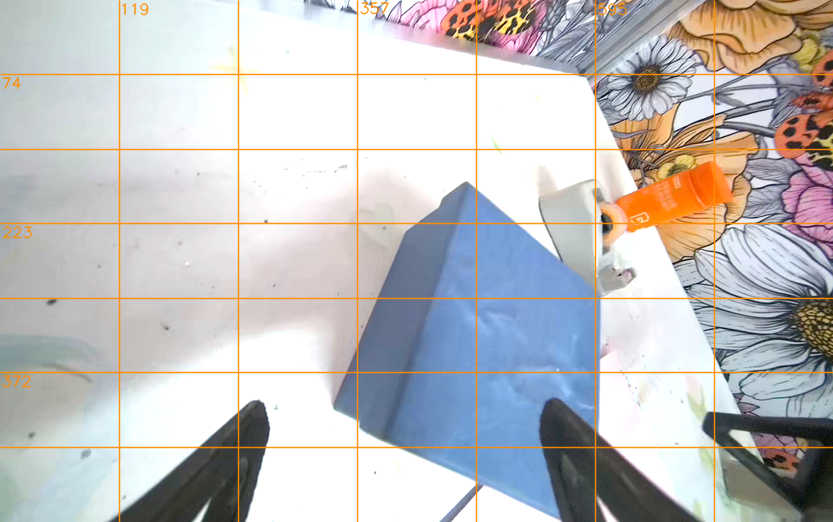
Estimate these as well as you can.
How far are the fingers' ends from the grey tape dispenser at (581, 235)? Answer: approx. 29.2 cm
